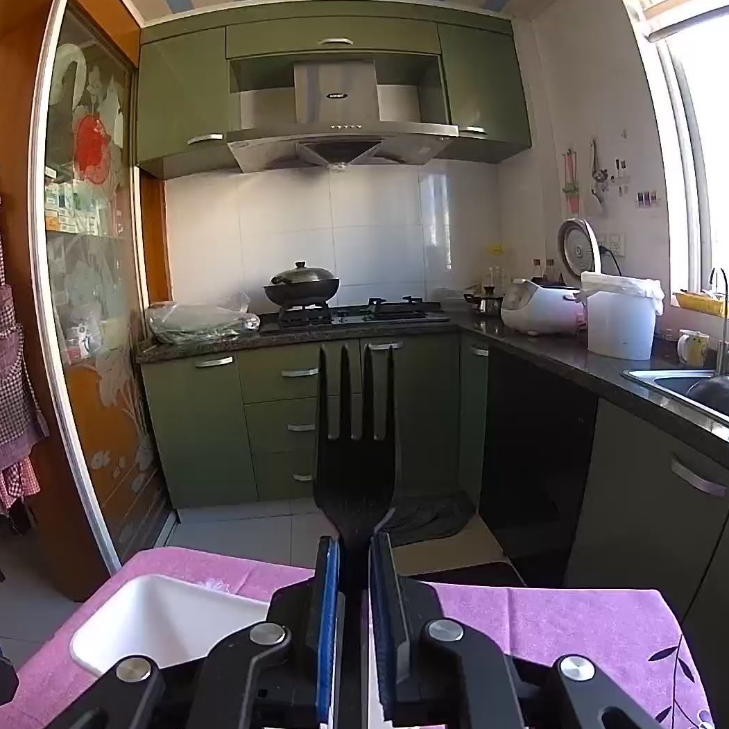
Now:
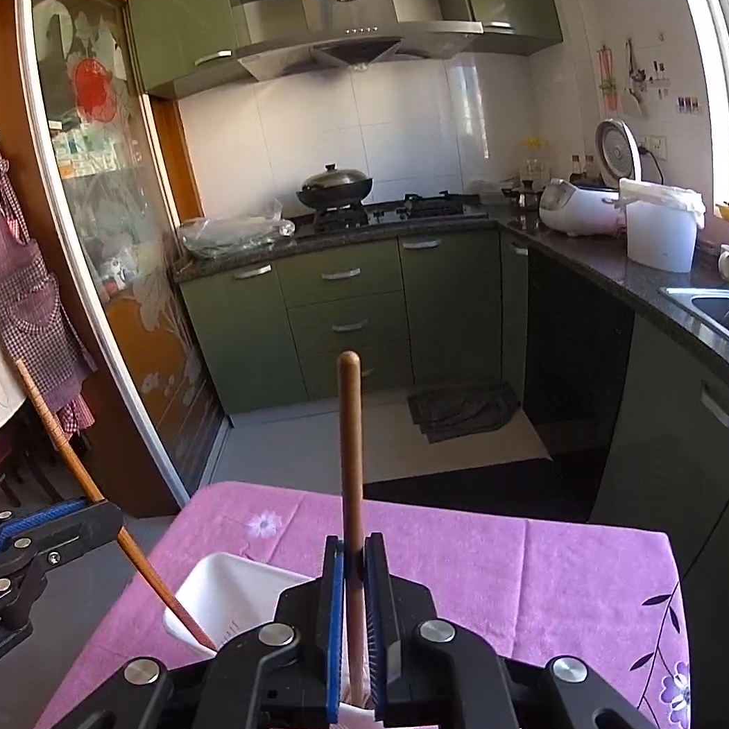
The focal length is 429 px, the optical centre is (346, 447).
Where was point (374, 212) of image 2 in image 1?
[338, 313]
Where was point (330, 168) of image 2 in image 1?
[300, 265]
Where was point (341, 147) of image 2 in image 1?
[312, 247]
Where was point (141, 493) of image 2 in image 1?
[79, 575]
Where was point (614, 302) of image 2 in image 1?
[576, 391]
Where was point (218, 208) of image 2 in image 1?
[187, 295]
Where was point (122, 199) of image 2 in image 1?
[98, 267]
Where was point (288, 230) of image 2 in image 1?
[253, 324]
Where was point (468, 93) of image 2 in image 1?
[436, 201]
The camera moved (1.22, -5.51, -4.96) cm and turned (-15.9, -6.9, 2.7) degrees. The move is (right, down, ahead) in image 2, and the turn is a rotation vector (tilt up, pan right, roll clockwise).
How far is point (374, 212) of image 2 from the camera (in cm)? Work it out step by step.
Match in image 1: (338, 313)
Lens distortion: too large to triangulate
Estimated depth ≈ 163.2 cm
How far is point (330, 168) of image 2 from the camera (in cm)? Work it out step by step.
Match in image 1: (300, 265)
Lens distortion: too large to triangulate
Estimated depth ≈ 148.4 cm
